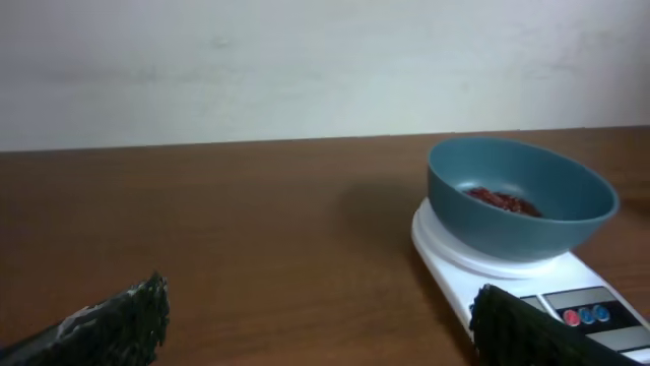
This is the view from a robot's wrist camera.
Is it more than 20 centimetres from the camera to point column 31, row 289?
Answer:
yes
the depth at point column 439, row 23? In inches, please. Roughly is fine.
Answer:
23 inches
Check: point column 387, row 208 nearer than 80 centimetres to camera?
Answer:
yes
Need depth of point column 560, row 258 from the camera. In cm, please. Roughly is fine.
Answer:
33 centimetres
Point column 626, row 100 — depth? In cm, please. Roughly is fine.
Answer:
73 centimetres
